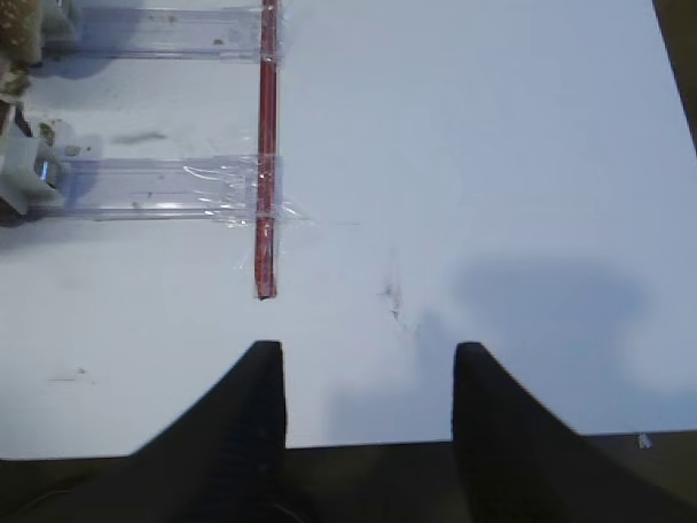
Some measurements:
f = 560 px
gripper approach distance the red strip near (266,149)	0.229 m
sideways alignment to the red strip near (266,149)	left: 0.060 m
